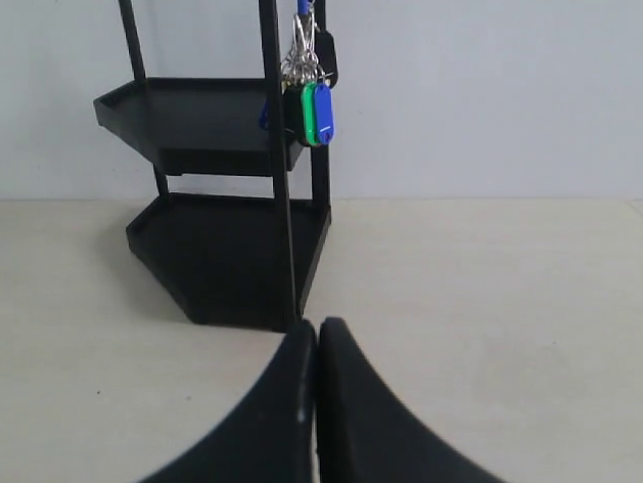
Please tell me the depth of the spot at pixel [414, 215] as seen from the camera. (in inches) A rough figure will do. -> about 26 in
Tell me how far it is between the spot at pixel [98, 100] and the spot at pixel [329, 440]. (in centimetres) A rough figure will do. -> about 53 cm
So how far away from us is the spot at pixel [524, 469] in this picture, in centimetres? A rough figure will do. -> about 35 cm
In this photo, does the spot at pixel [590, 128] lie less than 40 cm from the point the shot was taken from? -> no
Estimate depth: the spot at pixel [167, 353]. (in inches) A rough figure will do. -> about 18 in
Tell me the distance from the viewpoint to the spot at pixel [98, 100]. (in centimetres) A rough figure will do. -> about 52 cm
